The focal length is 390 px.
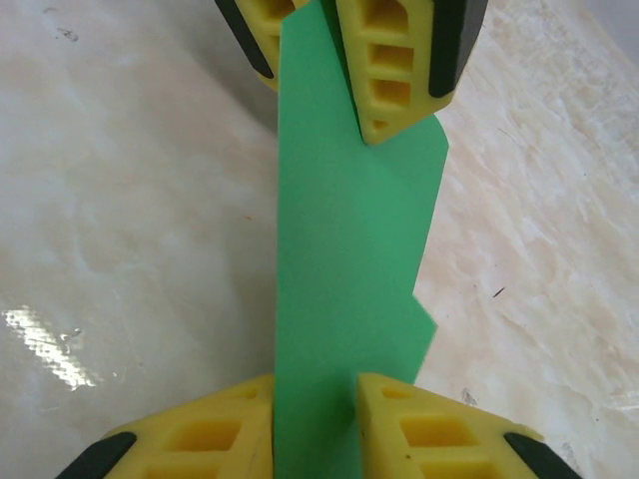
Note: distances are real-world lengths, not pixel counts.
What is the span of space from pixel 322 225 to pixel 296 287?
17 mm

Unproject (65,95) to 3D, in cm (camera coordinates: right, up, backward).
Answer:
(-7.2, 4.2, -11.0)

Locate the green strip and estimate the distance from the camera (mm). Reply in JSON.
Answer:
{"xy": [349, 229], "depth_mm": 103}

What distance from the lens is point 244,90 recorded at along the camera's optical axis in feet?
0.473

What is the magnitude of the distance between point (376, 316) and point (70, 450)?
80mm

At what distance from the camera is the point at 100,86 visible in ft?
0.382

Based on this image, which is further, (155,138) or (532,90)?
(532,90)

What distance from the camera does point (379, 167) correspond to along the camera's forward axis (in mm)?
116

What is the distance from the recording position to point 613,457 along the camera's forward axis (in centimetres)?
16.8

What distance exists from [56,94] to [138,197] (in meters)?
0.037

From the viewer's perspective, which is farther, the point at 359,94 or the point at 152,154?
the point at 152,154

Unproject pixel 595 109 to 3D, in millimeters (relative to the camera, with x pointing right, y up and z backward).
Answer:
(243, 119, -343)

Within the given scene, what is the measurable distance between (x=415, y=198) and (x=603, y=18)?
53.2 centimetres

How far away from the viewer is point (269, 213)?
12.9cm

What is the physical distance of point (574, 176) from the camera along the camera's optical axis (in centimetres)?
26.4

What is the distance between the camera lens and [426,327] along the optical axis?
142mm

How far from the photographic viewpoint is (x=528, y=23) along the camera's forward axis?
34.5cm
